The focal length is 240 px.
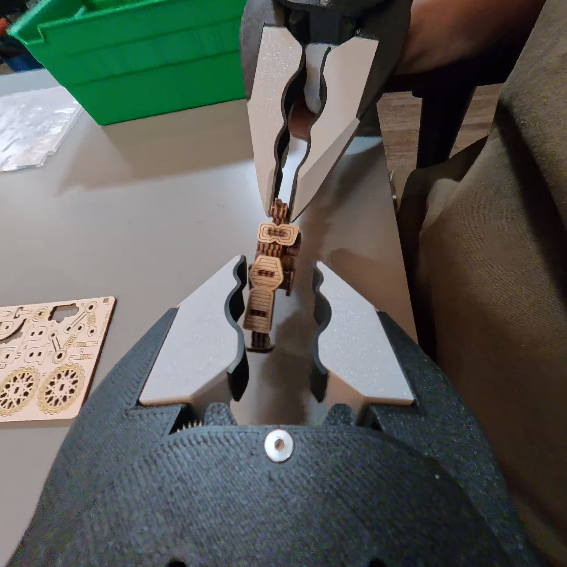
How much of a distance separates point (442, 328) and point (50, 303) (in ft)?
1.003

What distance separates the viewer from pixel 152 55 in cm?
27.4

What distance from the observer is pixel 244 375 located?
0.076 metres

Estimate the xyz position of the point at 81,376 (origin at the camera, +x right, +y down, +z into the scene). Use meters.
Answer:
(-0.147, 0.068, 0.173)

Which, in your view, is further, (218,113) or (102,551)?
(218,113)

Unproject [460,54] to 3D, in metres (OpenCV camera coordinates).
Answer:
(0.176, -0.228, 0.236)

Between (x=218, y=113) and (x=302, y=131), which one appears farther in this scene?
(x=218, y=113)

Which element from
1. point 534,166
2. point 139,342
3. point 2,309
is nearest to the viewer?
point 139,342

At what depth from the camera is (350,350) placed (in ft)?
0.253

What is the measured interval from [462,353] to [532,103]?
13.5 centimetres

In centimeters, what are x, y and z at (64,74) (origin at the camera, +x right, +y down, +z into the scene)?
(-25.9, -24.8, 28.2)

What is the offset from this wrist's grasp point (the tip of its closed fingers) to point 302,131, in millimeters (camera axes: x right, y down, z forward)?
(16, -108, 39)

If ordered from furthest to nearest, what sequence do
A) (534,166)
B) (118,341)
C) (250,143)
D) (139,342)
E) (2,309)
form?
1. (250,143)
2. (2,309)
3. (118,341)
4. (534,166)
5. (139,342)

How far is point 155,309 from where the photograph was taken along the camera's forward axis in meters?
0.194

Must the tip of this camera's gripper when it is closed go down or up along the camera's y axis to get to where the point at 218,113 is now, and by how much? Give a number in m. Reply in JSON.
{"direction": "up", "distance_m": 0.213}

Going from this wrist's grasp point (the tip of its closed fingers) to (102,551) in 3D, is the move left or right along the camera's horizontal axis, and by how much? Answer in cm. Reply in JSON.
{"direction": "left", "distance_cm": 2.9}

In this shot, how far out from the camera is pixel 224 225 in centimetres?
22.7

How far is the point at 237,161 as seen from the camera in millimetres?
268

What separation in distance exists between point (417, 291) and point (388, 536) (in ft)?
0.534

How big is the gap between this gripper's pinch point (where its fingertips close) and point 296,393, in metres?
0.086

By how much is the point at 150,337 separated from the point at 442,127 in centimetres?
41.3

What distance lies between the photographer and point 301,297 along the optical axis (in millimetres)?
183

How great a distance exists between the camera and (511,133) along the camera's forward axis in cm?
14.6

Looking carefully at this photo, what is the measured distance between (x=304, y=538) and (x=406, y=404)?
0.039 m

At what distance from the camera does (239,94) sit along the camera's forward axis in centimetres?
32.2

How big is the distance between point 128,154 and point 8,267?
0.178m
